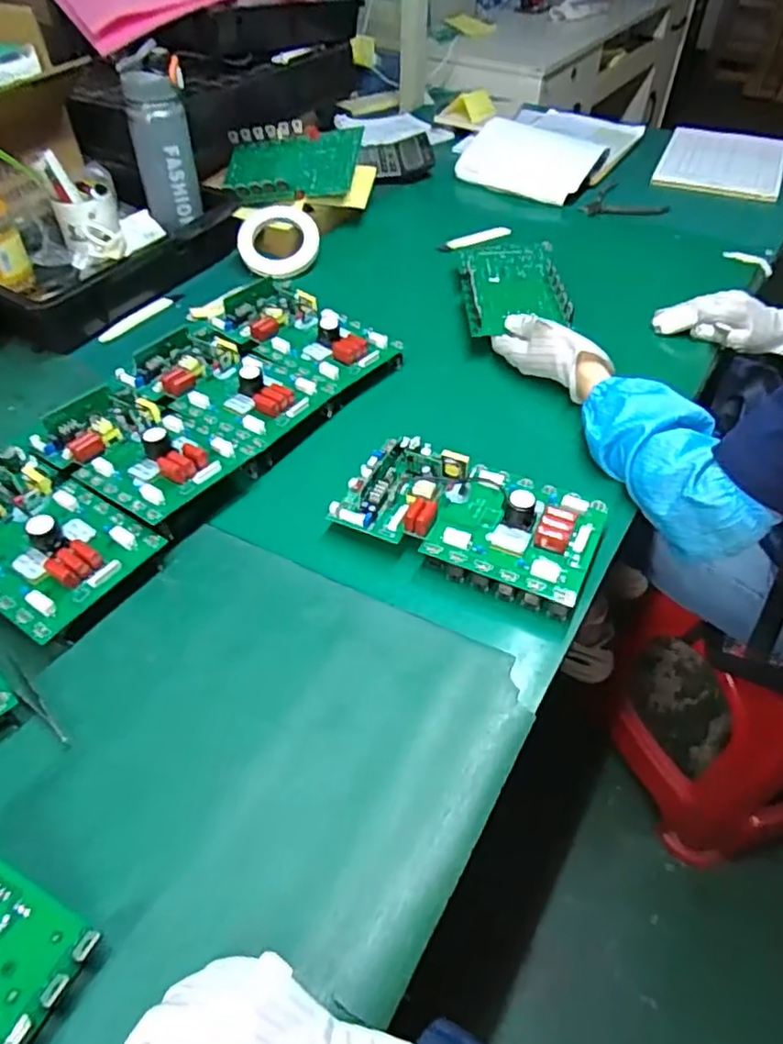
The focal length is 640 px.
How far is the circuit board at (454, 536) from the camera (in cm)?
58.2
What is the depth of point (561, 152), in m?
1.179
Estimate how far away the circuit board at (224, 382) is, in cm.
69.4
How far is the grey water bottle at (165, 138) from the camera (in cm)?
87.2
